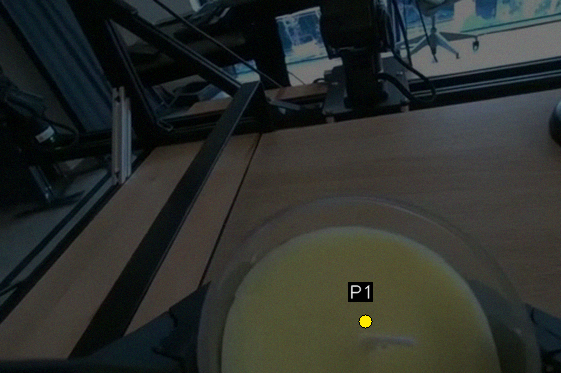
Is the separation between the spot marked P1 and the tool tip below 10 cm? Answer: yes
